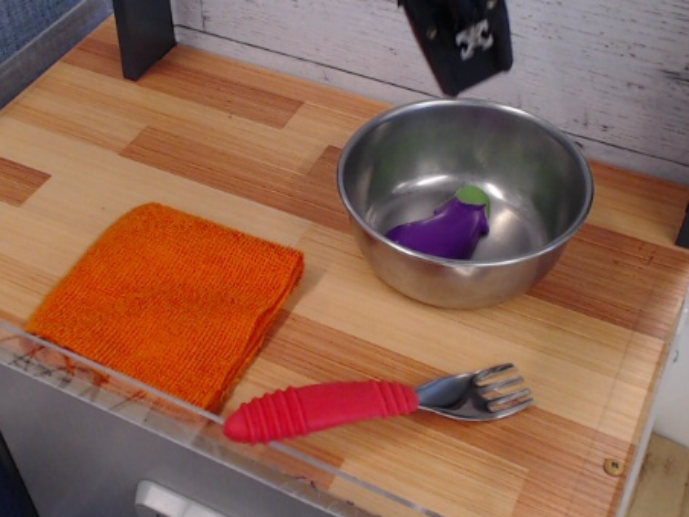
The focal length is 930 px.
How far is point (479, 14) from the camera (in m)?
0.283
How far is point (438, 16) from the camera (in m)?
0.288
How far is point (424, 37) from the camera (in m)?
0.294
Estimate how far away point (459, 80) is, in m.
0.325
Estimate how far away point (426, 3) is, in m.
0.289
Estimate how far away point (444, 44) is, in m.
0.298
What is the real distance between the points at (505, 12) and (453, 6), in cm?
2.5
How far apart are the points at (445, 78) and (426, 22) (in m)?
0.031
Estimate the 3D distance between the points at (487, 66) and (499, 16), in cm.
3.1
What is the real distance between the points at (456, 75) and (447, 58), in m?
0.010
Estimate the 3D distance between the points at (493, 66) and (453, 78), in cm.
1.9
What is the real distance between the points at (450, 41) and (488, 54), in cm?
2.7
